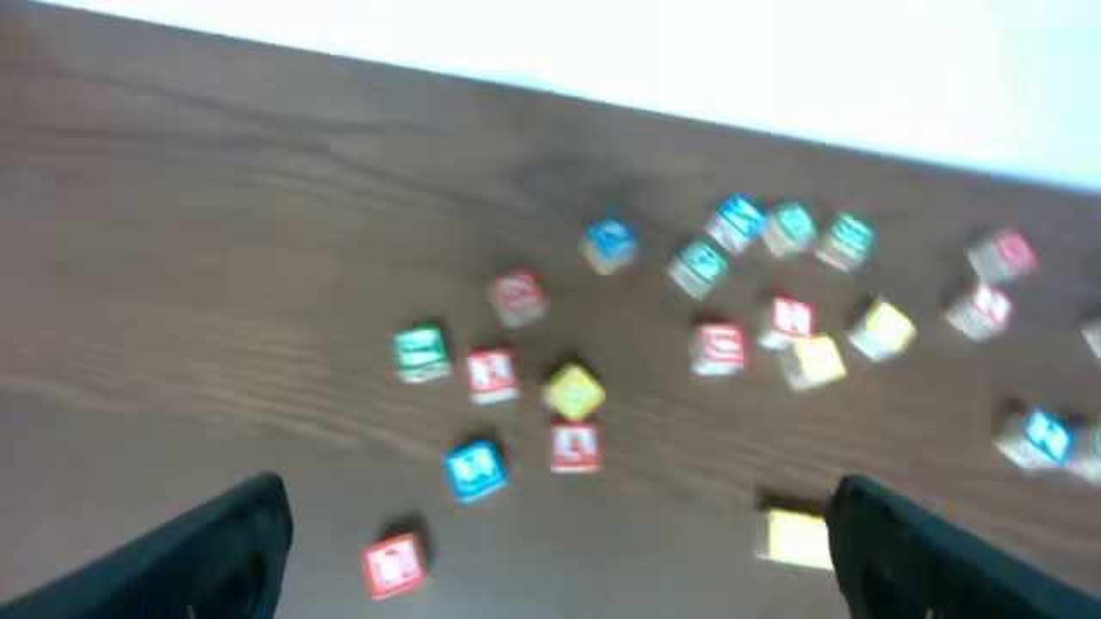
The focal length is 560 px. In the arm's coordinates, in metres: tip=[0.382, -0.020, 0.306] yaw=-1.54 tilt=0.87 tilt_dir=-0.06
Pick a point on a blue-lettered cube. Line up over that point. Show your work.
Blue-lettered cube: at (740, 220)
Going straight down, the gripper lands at: (504, 539)
Gap right in the image ≈ 0.182 m
Gap up in the image ≈ 0.244 m
Image right, in the arm's axes = (cos(yaw), sin(yaw)) = (cos(-1.54), sin(-1.54)) = (0.031, -1.000)
Image up, in the arm's axes = (-sin(yaw), cos(yaw)) = (1.000, 0.031)
Move = gap right × image right + gap up × image up = 0.182 × (0.031, -1.000) + 0.244 × (1.000, 0.031) = (0.250, -0.174) m
New position = tip + move = (0.382, -0.020) + (0.250, -0.174) = (0.632, -0.194) m
Length of the move = √(0.250² + (-0.174)²) = 0.305 m
Already lined up (within 0.02 m)? 0.305 ≥ 0.02, so no
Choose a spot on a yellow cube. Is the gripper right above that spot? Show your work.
Yellow cube: at (572, 394)
Going straight down, the gripper lands at: (504, 539)
Gap right in the image ≈ 0.043 m
Gap up in the image ≈ 0.095 m
Image right, in the arm's axes = (cos(yaw), sin(yaw)) = (cos(-1.54), sin(-1.54)) = (0.031, -1.000)
Image up, in the arm's axes = (-sin(yaw), cos(yaw)) = (1.000, 0.031)
Move = gap right × image right + gap up × image up = 0.043 × (0.031, -1.000) + 0.095 × (1.000, 0.031) = (0.096, -0.040) m
New position = tip + move = (0.382, -0.020) + (0.096, -0.040) = (0.478, -0.060) m
Length of the move = √(0.096² + (-0.040)²) = 0.104 m
Lined up (within 0.02 m)? 0.104 ≥ 0.02, so no
